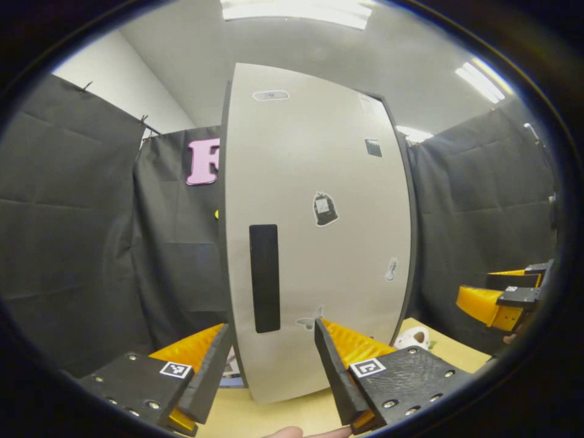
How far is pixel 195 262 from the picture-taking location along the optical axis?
0.952 metres

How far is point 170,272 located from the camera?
2.986ft

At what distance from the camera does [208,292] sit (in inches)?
36.83

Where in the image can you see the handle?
(265, 278)

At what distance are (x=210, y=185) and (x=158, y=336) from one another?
1.198 meters

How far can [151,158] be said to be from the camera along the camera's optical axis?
102.6 centimetres

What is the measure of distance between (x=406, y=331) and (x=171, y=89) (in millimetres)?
3565

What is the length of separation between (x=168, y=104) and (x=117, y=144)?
1.797 m

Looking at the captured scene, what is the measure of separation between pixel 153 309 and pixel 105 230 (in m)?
0.622

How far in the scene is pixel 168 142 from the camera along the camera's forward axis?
3.473 ft

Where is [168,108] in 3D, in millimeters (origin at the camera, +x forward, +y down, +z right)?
(1879, -1780, -1656)

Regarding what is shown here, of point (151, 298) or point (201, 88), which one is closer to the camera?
point (151, 298)

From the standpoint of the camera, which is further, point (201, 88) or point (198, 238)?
point (201, 88)

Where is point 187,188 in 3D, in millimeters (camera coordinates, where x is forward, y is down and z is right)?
(1032, -209, -625)

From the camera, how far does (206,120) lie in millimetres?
2729

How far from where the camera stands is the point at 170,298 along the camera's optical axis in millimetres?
886

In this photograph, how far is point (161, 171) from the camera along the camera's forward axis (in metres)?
1.025
